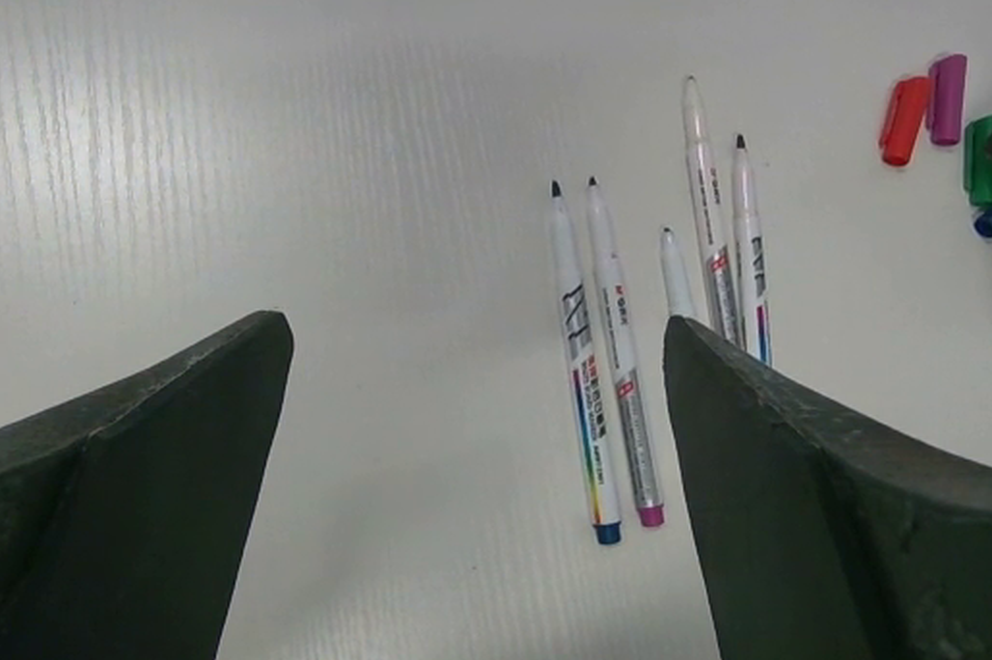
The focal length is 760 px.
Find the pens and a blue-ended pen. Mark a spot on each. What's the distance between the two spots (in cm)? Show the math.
Pens: at (620, 356), depth ~ 28.5 cm
Blue-ended pen: at (581, 363), depth ~ 28.2 cm
Difference across the image ~ 1.5 cm
Depth difference = 28.5 - 28.2 = 0.3 cm
Straight-line distance = sqrt(difference across the image**2 + depth difference**2) = sqrt(1.5**2 + 0.3**2) = 1.5 cm
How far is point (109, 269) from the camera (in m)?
0.25
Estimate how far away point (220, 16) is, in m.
0.28
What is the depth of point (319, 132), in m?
0.28
